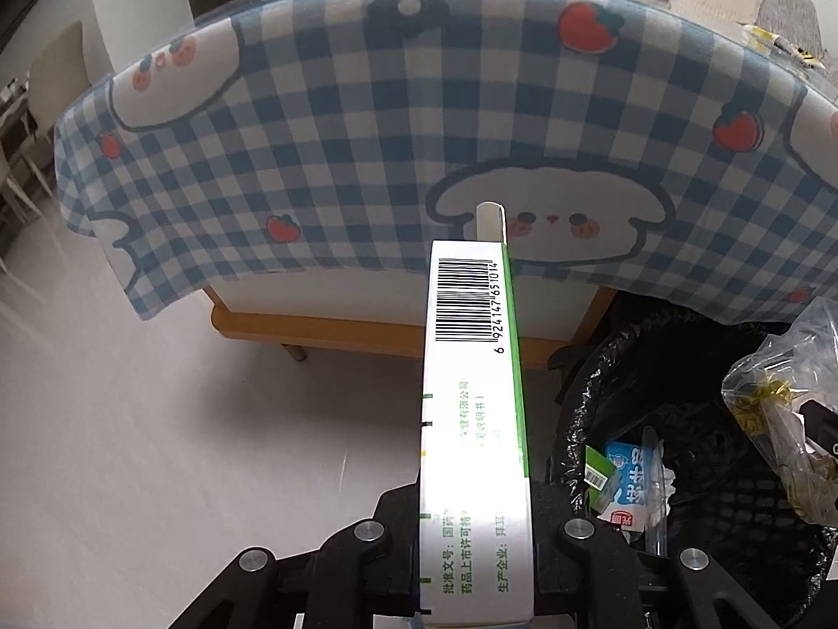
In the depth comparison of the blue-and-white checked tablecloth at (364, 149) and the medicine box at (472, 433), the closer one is the medicine box.
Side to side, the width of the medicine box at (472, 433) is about 2 cm.
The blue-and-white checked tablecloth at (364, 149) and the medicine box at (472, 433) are 15 cm apart.
